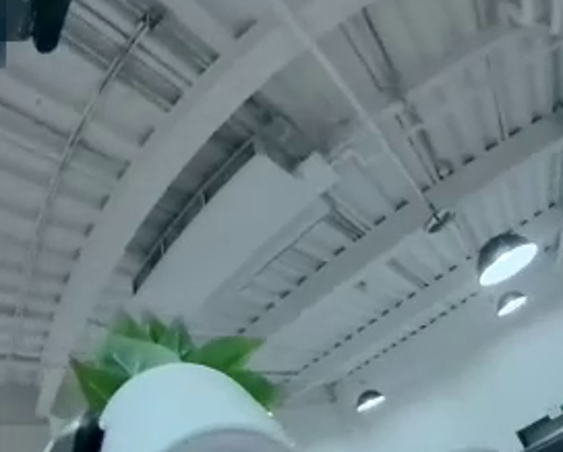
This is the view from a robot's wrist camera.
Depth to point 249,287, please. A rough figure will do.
Around 322 centimeters.
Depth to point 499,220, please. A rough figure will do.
Around 342 centimeters.
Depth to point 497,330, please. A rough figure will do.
Around 418 centimeters.
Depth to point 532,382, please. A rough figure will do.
Around 344 centimeters.
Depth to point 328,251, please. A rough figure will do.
Around 314 centimeters.
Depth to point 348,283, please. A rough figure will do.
Around 308 centimeters.
